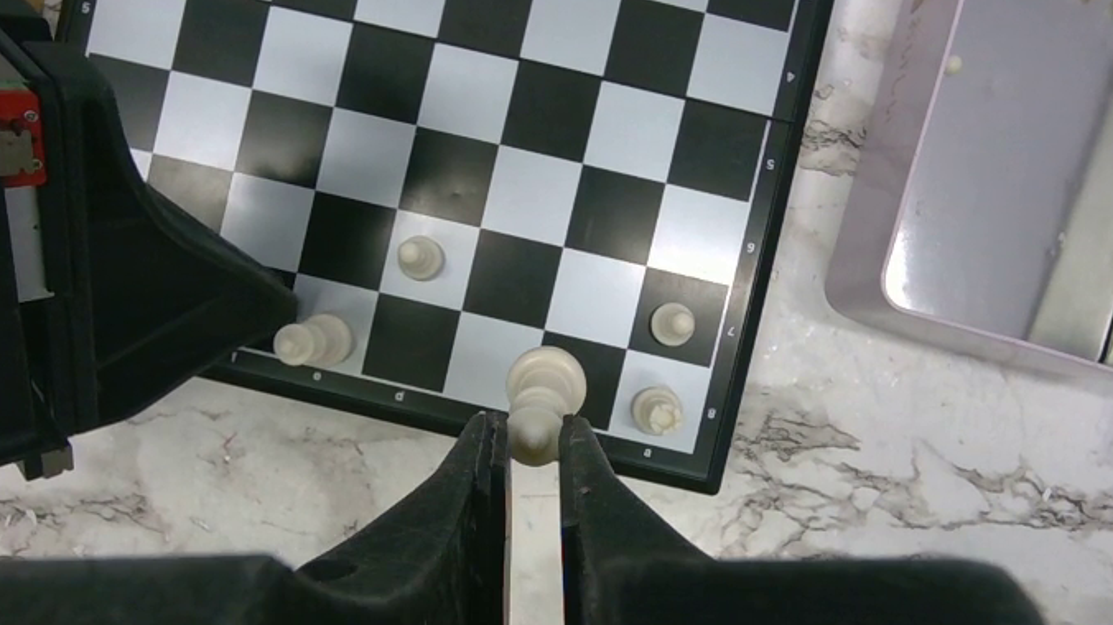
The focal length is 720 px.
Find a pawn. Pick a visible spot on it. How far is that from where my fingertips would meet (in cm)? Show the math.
Where the fingertips would meet: pixel (536, 432), depth ~ 14.9 cm
Pawn: pixel (313, 344), depth ~ 25.8 cm
Forward = object depth - fingertip depth = 25.8 - 14.9 = 10.9 cm
Right of the fingertips ~ -8.4 cm
Down from the fingertips ~ -1.8 cm
Straight-line distance = sqrt(forward**2 + right**2 + down**2) = sqrt(10.9**2 + (-8.4)**2 + (-1.8)**2) = 13.9 cm
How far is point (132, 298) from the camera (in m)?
0.187
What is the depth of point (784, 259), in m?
0.282
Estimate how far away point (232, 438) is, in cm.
28.5
